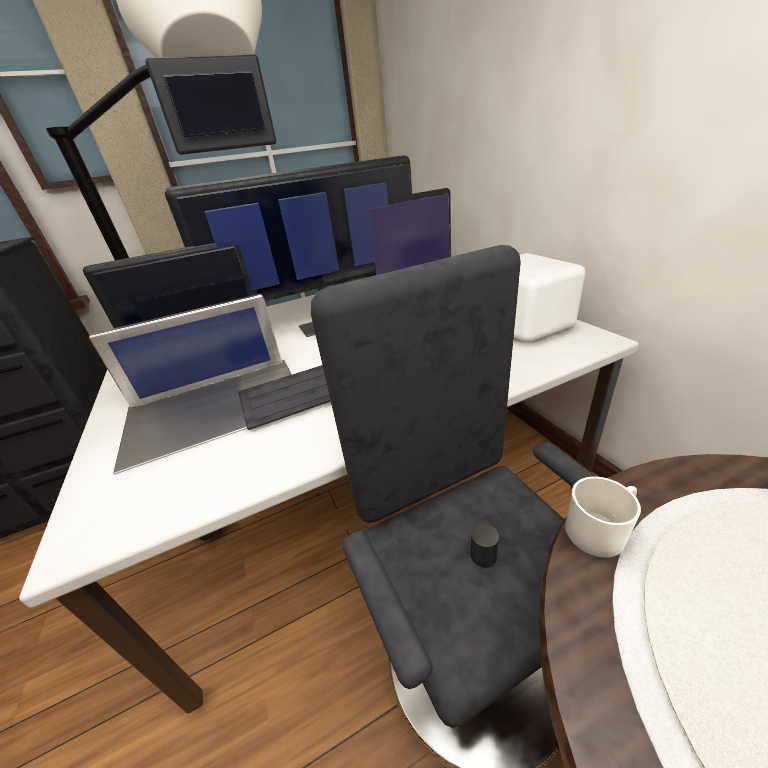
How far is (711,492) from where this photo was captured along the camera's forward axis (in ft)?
2.316

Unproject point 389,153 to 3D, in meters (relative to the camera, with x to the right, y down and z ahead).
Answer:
(0.039, -1.631, 2.581)

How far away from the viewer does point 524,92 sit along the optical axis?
1489mm

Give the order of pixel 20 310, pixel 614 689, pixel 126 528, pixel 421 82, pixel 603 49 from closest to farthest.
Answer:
1. pixel 614 689
2. pixel 126 528
3. pixel 603 49
4. pixel 20 310
5. pixel 421 82

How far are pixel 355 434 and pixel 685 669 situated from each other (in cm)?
60.2

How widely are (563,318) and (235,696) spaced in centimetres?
167.9

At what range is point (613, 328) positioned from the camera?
146.5 cm

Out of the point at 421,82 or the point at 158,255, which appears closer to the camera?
the point at 158,255

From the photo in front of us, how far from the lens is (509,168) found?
167.9cm

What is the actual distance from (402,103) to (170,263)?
6.166 feet

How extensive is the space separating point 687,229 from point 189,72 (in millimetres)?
1538

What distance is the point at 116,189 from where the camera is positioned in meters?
2.139

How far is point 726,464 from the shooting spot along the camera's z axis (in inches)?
29.96

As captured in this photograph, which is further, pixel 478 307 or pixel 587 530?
pixel 478 307

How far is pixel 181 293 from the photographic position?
4.192 ft

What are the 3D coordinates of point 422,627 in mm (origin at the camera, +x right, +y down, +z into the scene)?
(79, 501, 751)

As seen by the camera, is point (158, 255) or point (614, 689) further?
point (158, 255)

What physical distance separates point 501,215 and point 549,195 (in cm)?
30.4

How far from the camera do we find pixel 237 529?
170.1cm

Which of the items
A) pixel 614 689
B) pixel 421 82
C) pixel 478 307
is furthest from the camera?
pixel 421 82

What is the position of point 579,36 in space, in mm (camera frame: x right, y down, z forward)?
(664, -1180, 1239)

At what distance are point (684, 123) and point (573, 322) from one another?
24.78 inches

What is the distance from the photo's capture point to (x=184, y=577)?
5.011 ft
